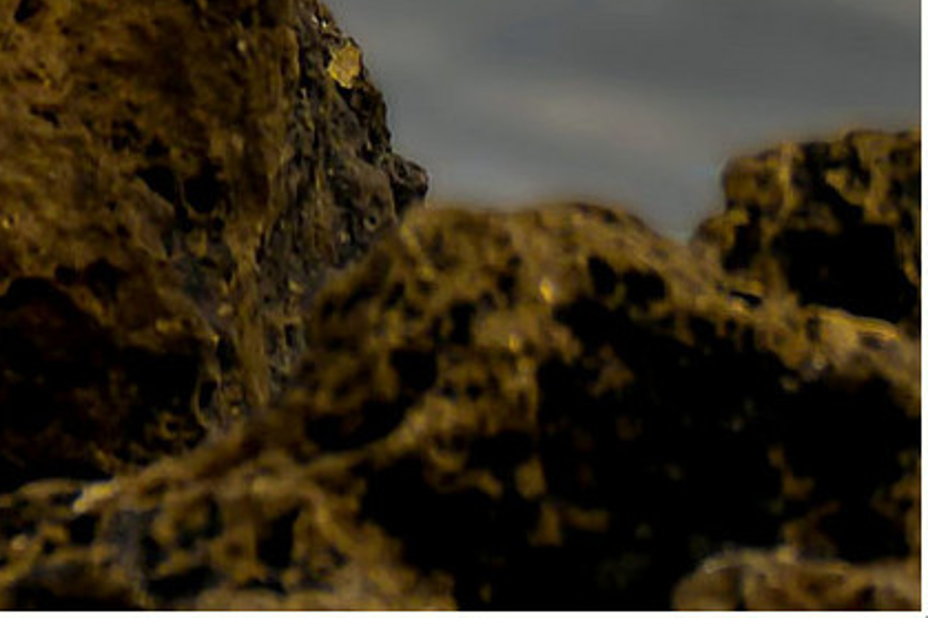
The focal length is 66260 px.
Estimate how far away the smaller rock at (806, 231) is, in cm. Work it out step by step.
Opposite edges: (694, 236), (920, 234)
Real span ≈ 6.9 cm
Apparent span = √((920 − 694)² + (236 − 234)²) = 226 px
Depth = focal length × real span / apparent span = 66260 × 6.9 / 226 = 2023.0 cm
